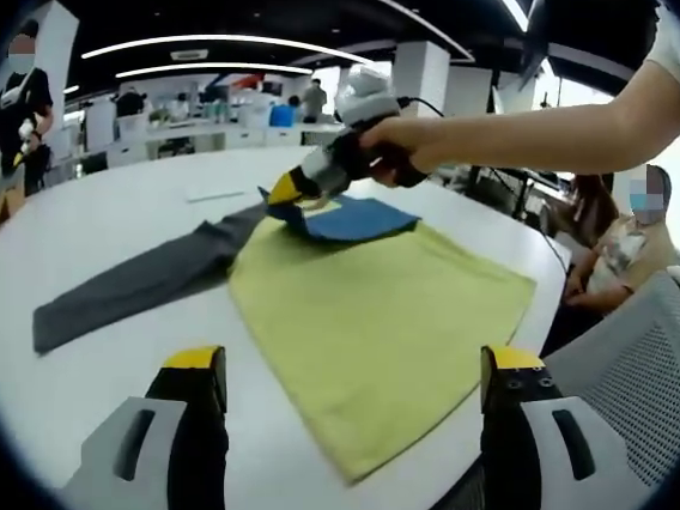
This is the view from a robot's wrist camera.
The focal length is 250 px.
Query: depth of the spot at (370, 210)
Give it in mm.
Result: approximately 474 millimeters
Query: depth of the dark grey sleeve near (138, 284)
Give it in mm.
Result: approximately 222 millimeters
Query: depth of the blue cloth near (358, 218)
Give it in mm.
Result: approximately 432 millimeters
Query: depth of the large yellow-green panel near (377, 320)
Give it in mm.
Result: approximately 241 millimeters
